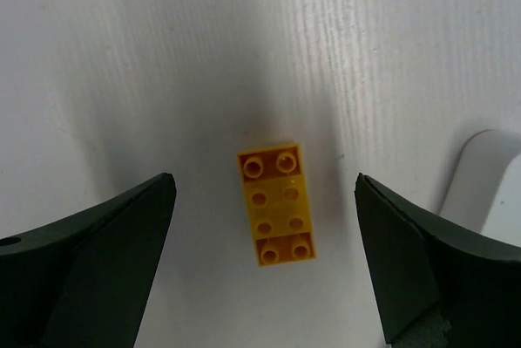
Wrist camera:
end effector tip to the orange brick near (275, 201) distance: 0.025 m
